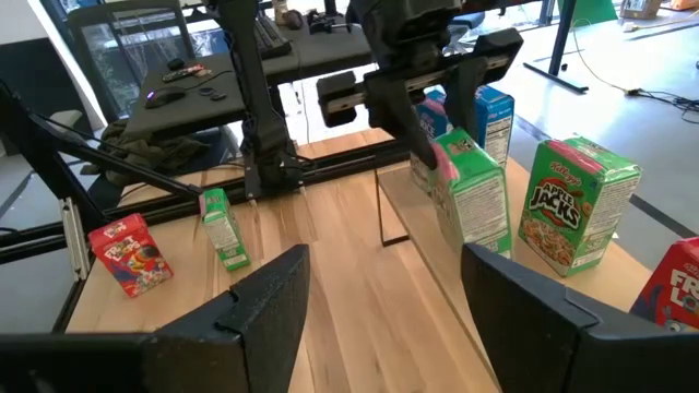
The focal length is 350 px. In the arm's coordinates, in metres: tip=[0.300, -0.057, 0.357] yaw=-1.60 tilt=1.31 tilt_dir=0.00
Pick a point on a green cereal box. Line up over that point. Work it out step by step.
Green cereal box: at (583, 180)
Going straight down, the gripper lands: below the picture
Gap right in the picture ≈ 0.170 m
Gap up in the picture ≈ 0.171 m
Picture right, in the arm's axes = (cos(yaw), sin(yaw)) = (cos(-1.60), sin(-1.60)) = (-0.029, -1.000)
Picture up, in the arm's axes = (-sin(yaw), cos(yaw)) = (1.000, -0.029)
Move = gap right × picture right + gap up × picture up = 0.170 × (-0.029, -1.000) + 0.171 × (1.000, -0.029) = (0.166, -0.175) m
New position = tip + move = (0.300, -0.057) + (0.166, -0.175) = (0.466, -0.232) m
Distance to move = √(0.166² + (-0.175)²) = 0.241 m
Lined up to begin with (within 0.02 m)? 0.241 ≥ 0.02, so no
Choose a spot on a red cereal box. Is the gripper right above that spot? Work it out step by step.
Red cereal box: at (666, 305)
Going straight down, the gripper lands: below the picture
Gap right in the picture ≈ 0.186 m
Gap up in the picture ≈ 0.073 m
Picture right, in the arm's axes = (cos(yaw), sin(yaw)) = (cos(-1.60), sin(-1.60)) = (-0.029, -1.000)
Picture up, in the arm's axes = (-sin(yaw), cos(yaw)) = (1.000, -0.029)
Move = gap right × picture right + gap up × picture up = 0.186 × (-0.029, -1.000) + 0.073 × (1.000, -0.029) = (0.068, -0.188) m
New position = tip + move = (0.300, -0.057) + (0.068, -0.188) = (0.368, -0.245) m
Distance to move = √(0.068² + (-0.188)²) = 0.200 m
Lined up (within 0.02 m)? 0.200 ≥ 0.02, so no
